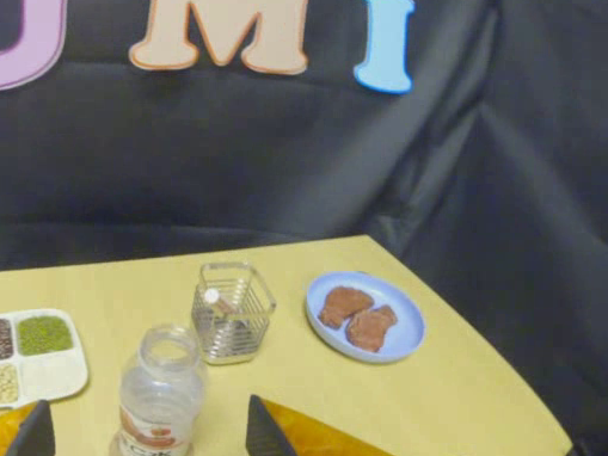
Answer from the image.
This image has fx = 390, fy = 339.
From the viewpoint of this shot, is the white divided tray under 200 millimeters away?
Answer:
No.
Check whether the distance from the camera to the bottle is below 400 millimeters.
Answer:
Yes.
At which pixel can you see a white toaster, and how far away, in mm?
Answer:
No white toaster visible.
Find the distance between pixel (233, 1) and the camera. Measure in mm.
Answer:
539 millimeters.
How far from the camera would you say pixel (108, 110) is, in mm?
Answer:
522 millimeters.
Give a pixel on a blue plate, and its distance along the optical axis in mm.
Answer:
(397, 338), 547 millimeters
